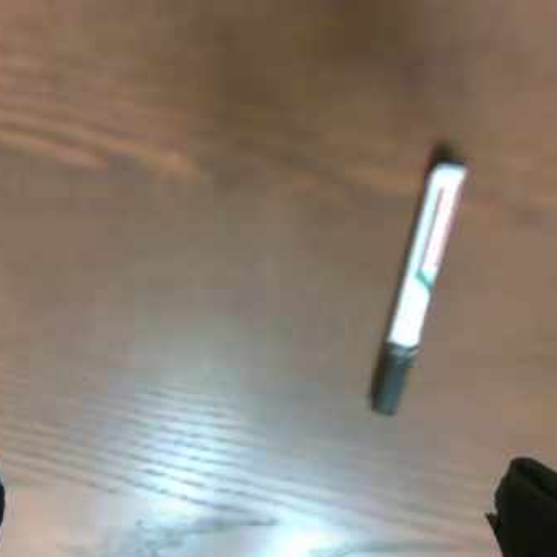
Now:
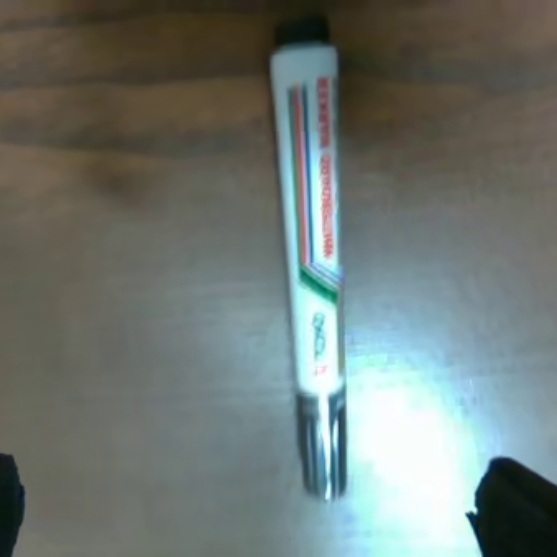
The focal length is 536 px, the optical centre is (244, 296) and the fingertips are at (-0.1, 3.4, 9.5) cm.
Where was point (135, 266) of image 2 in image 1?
[320, 247]
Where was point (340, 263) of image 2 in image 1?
[438, 272]
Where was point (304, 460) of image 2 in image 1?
[377, 385]
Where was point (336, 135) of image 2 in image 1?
[451, 215]
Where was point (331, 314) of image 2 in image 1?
[425, 297]
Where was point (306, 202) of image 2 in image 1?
[431, 238]
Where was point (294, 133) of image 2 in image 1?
[433, 207]
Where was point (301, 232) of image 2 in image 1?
[424, 251]
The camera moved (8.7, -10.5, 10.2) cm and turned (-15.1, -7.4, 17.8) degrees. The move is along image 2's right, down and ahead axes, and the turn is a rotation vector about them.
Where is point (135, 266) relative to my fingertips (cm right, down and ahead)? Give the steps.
Match in image 1: (320, 247)
Lens distortion: small
Corrected for the turn = (320, 247) rotated by (15.1, 7.4, -17.8) degrees = (355, 61)
Shift in x = 355 − 135 = 220 px
Pixels from centre = 355 − 244 = 111 px
Depth = (focal length × move right − pixels from centre × move ahead) ÷ shift = (536 × 8.7 − 111 × 10.2) ÷ 220 = (4663.2 − 1132.2) ÷ 220 = 3531 ÷ 220 = 16.1 cm
Right of the camera = (x − centre x) × depth ÷ focal length = (135 − 244) × 16.1 ÷ 536 = -3.3 cm
Down from the camera = (y − centre y) × depth ÷ focal length = (266 − 296) × 16.1 ÷ 536 = -0.9 cm
Offset = (right, down, depth) − fingertips = (-3.3, -0.9, 16.1) − (-0.1, 3.4, 9.5) = (-3.2, -4.3, 6.6) cm
If I closed now, would that point be between the fingertips? no
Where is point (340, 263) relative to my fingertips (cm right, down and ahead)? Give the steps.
Match in image 1: (438, 272)
Lens distortion: small
Corrected for the turn = (438, 272) rotated by (15.1, 7.4, -17.8) degrees = (493, 43)
Shift in y = 43 − 263 = -220 px
Pixels from centre = 43 − 296 = -253 px
Depth = (focal length × move down − pixels from centre × move ahead) ÷ shift = (536 × (-10.5) − (-253) × 10.2) ÷ (-220) = (-5628 − (-2580.6)) ÷ (-220) = -3047.4 ÷ (-220) = 13.9 cm
Right of the camera = (x − centre x) × depth ÷ focal length = (340 − 244) × 13.9 ÷ 536 = 2.5 cm
Down from the camera = (y − centre y) × depth ÷ focal length = (263 − 296) × 13.9 ÷ 536 = -0.9 cm
Offset = (right, down, depth) − fingertips = (2.5, -0.9, 13.9) − (-0.1, 3.4, 9.5) = (2.6, -4.3, 4.4) cm
If I closed now, would that point be between the fingertips? no
